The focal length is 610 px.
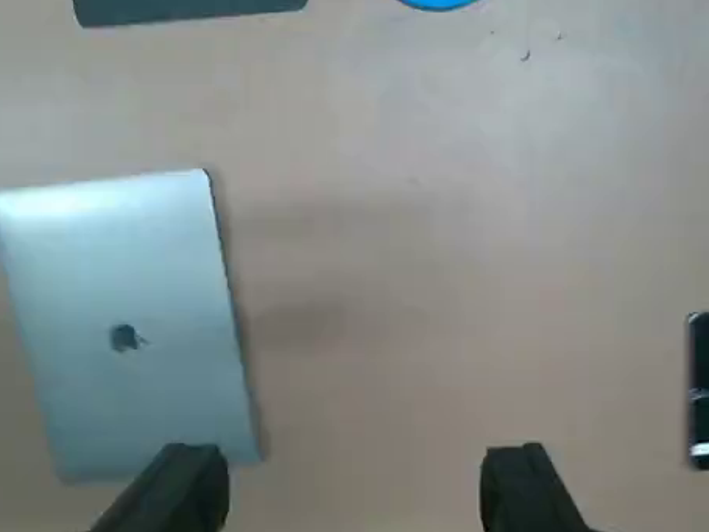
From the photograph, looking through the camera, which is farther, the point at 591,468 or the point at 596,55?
the point at 591,468

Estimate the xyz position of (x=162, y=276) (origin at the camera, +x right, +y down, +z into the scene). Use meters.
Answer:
(-0.183, 0.011, 0.592)

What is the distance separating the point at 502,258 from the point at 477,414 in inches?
6.40

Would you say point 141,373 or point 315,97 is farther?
point 141,373

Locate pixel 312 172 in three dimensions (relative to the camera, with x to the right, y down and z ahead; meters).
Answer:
(-0.038, -0.087, 0.565)

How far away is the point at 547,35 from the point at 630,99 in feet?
0.313

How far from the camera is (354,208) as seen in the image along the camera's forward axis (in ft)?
1.868

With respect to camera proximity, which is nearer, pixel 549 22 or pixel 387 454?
pixel 549 22

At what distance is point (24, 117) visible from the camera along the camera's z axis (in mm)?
573

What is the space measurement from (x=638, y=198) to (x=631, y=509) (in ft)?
1.080

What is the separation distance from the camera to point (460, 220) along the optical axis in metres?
0.565

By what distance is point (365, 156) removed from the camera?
1.834 ft

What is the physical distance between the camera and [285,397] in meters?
0.614

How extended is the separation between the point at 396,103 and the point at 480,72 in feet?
0.264

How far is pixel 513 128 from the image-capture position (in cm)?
54.4

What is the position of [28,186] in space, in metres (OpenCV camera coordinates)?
(-0.306, -0.075, 0.587)

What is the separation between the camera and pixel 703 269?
558 millimetres

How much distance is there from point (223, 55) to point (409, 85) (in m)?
0.168

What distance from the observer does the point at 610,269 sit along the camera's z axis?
56.5cm

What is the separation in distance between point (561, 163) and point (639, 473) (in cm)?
33.5

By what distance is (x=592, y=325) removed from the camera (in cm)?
57.7
